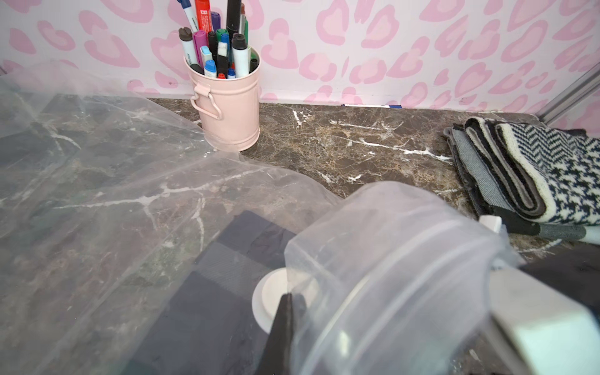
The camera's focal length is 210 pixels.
the folded black-and-white patterned cloth seen at [535, 175] observed depth: 30 cm
line length the spot at [276, 117] to the folded black-and-white patterned cloth seen at [535, 175]: 41 cm
distance from camera to the spot at [357, 142]: 39 cm
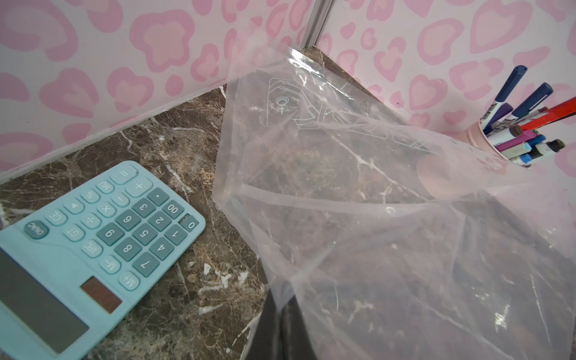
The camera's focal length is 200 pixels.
the spot at [191, 153] observed depth: 27 cm
line length the pale blue flat plastic calculator seen at [93, 243] to the spot at [394, 112]: 59 cm
distance from camera to the spot at [113, 196]: 20 cm
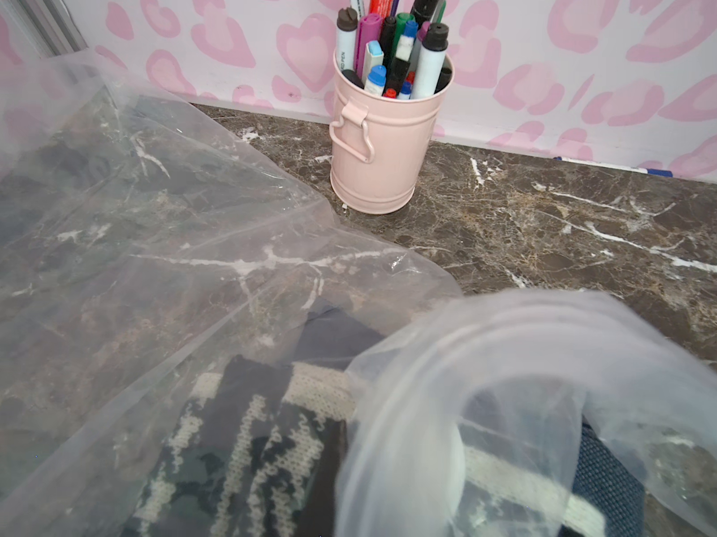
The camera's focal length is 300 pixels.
the vacuum bag seen at [161, 278] observed depth: 25 cm
line length the vacuum bag seen at [161, 278] to the spot at [441, 228]: 26 cm
distance from camera to the spot at [50, 318]: 23 cm
